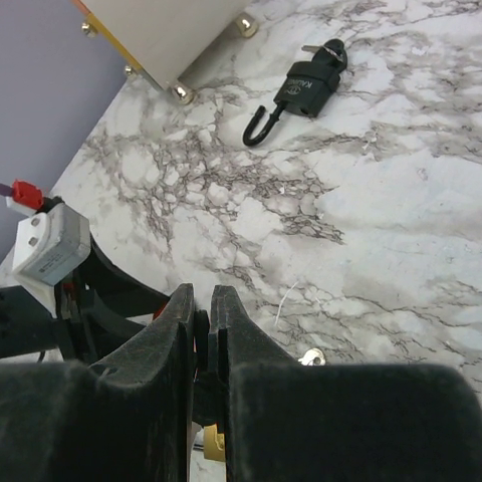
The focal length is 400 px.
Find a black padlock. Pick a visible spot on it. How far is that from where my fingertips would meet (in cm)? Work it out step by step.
Where the fingertips would meet: at (206, 291), depth ≈ 14.9 cm
Black padlock: at (310, 84), depth ≈ 39.6 cm
Ahead = object depth - fingertip depth = 39.6 - 14.9 = 24.7 cm
Right of the fingertips ≈ 9.3 cm
Down from the fingertips ≈ -17.7 cm
Total distance = √(ahead² + right² + down²) = √(24.7² + 9.3² + (-17.7)²) = 31.8 cm
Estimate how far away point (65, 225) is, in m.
0.255
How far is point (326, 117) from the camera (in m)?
0.399
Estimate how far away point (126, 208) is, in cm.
54.1
